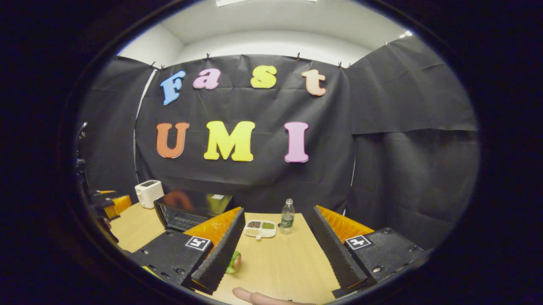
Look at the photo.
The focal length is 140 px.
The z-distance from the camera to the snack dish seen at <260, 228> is 24.0 in.
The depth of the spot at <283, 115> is 36.9 in.
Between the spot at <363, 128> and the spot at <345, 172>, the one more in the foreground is the spot at <363, 128>.
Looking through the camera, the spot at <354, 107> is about 35.9 in away.
